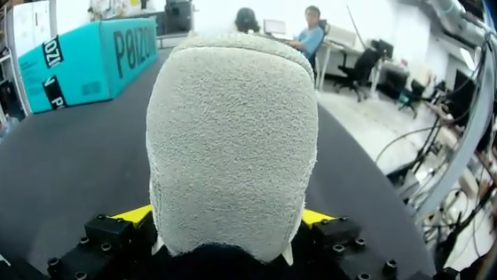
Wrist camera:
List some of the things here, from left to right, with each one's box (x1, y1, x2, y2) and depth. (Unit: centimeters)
1. computer monitor: [264, 20, 286, 35]; 241.5 cm
2. white desk: [316, 39, 362, 91]; 232.1 cm
3. black office chair: [335, 48, 380, 102]; 233.2 cm

